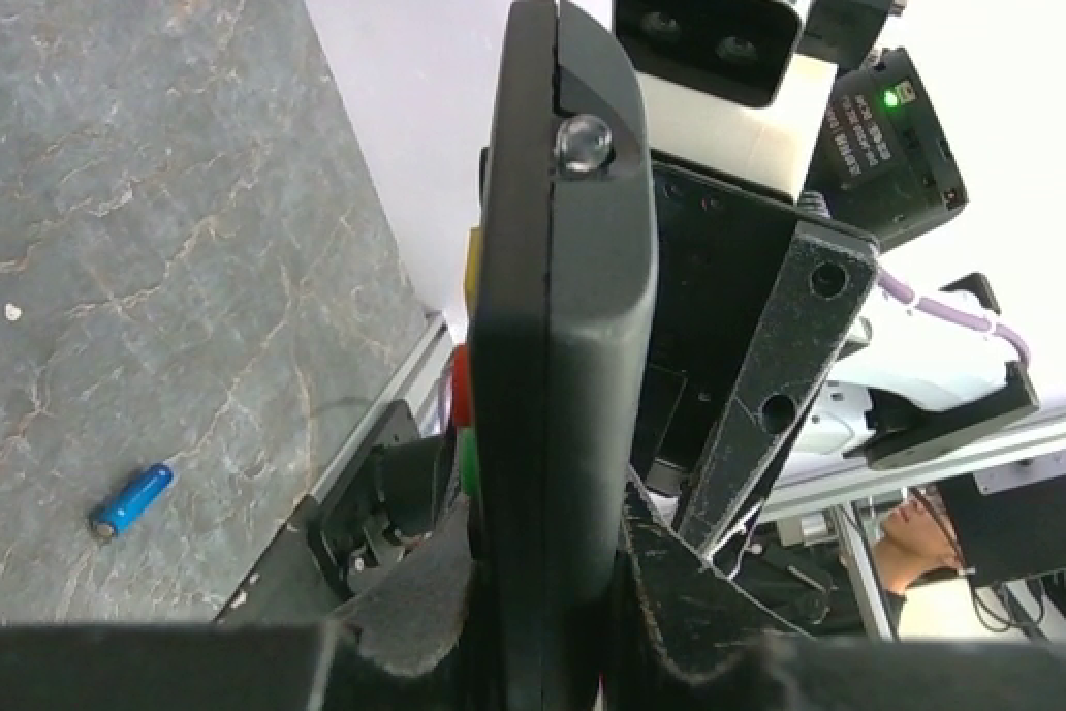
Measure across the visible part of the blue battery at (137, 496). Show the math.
Real size ≈ 4.1 cm
Endpoints: (95, 534), (170, 469)
Apparent size = √((170 − 95)² + (534 − 469)²) = 99 px
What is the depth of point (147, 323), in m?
0.362
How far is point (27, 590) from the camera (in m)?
0.264
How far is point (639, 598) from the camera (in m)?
0.079
